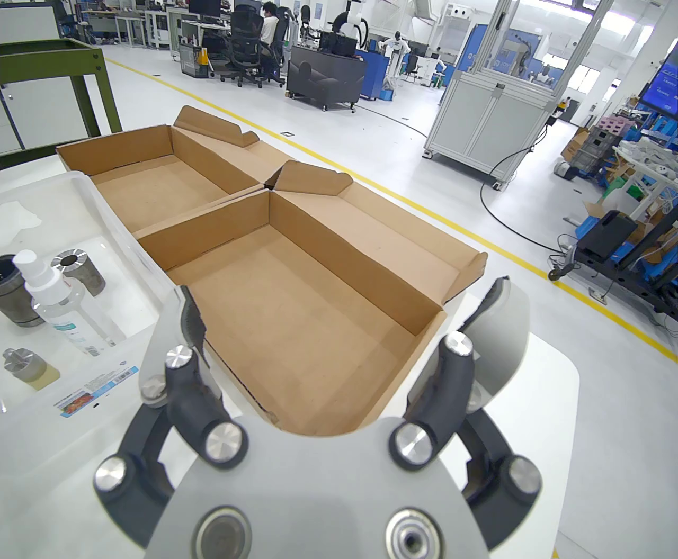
Prompt: Does the point at 345,72 appear closer to the camera than the point at 509,273 in this picture?
Response: No.

Prompt: Which one's further back, the point at 77,436 or the point at 274,144?
Response: point at 274,144

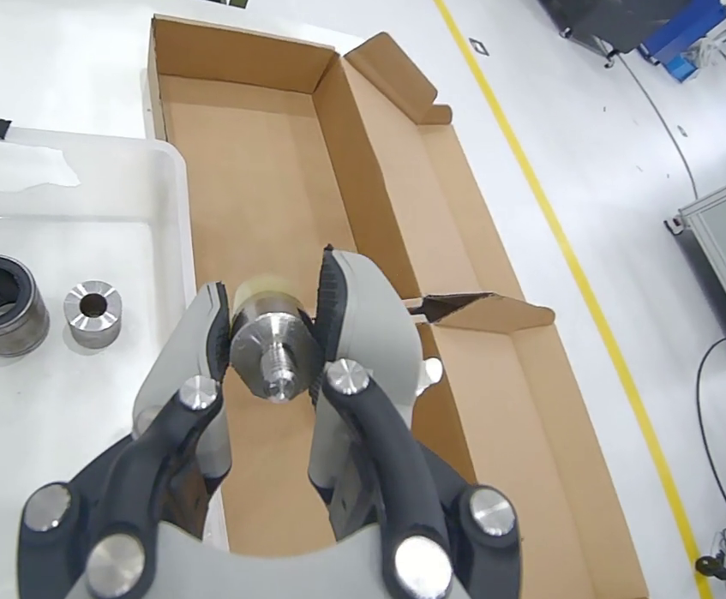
Prompt: Does the point at 134,128 appear closer to the camera than the point at 591,302 in this picture?
Response: Yes.

Prompt: Which one's further back, the point at 708,39 or the point at 268,232?
Response: point at 708,39

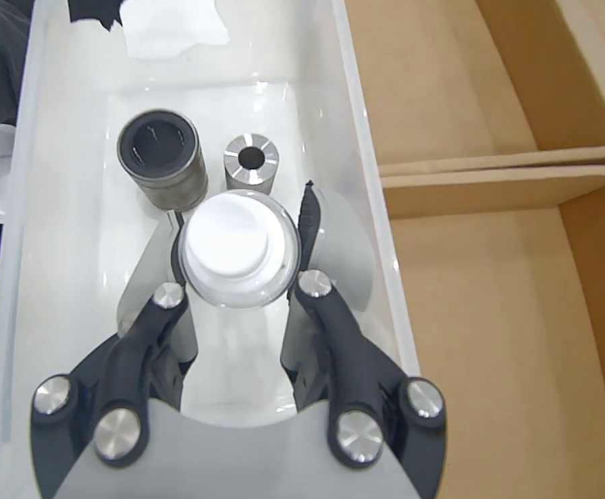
Prompt: Does the point at 314,254 appear closer to the camera than the point at 260,360 in this picture?
Response: Yes.

Prompt: Which one's further back, the point at 22,3 or the point at 90,278?
Response: point at 22,3

